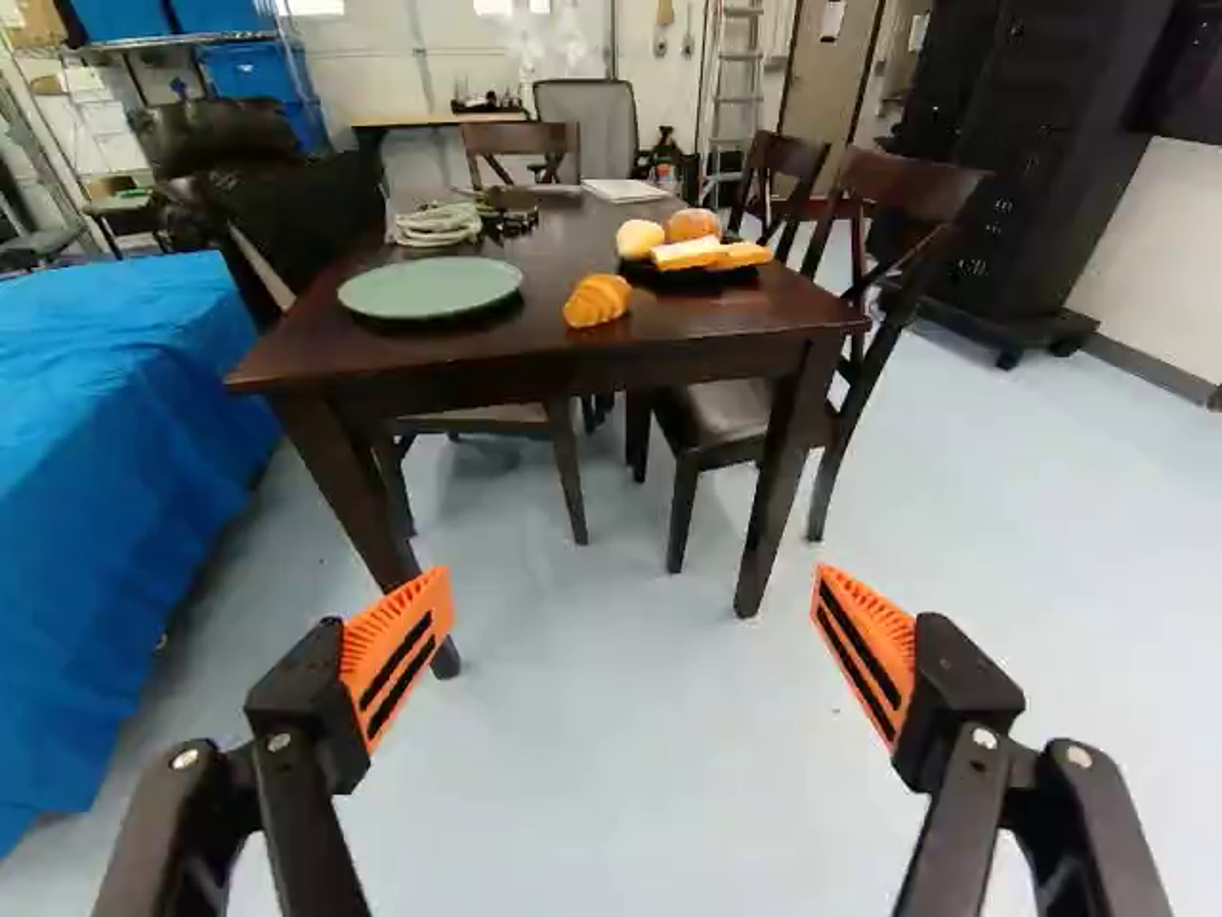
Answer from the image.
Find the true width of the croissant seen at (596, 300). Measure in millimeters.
67 mm
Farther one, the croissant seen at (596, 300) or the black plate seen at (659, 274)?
The black plate
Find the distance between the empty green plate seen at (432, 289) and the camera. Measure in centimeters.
67.4 cm
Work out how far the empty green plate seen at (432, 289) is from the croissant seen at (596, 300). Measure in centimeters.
27.2 cm
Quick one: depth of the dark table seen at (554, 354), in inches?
21.9 in
